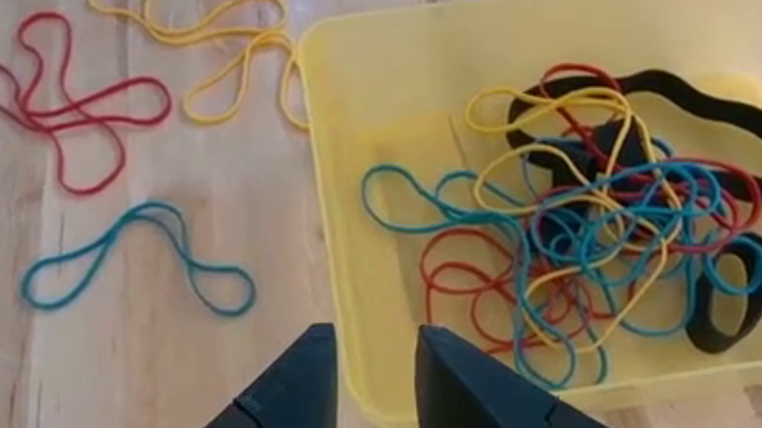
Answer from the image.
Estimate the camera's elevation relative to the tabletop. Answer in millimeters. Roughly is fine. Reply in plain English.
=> It's 269 mm up.
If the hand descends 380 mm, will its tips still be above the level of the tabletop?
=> no
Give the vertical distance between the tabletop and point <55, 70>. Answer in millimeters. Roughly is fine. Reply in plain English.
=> Its height is 0 mm.
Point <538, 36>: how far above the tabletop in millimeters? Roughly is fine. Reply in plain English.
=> Its height is 39 mm.
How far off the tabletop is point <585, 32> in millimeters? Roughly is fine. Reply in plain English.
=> It's 38 mm up.
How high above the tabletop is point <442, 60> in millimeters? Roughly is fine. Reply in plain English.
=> Its height is 34 mm.
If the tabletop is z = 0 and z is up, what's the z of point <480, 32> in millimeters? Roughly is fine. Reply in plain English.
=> Its height is 47 mm.
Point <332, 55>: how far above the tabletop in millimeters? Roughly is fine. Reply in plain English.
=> Its height is 48 mm.
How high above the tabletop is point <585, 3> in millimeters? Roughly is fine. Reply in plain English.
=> It's 55 mm up.
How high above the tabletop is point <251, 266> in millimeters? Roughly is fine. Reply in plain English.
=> Its height is 0 mm.
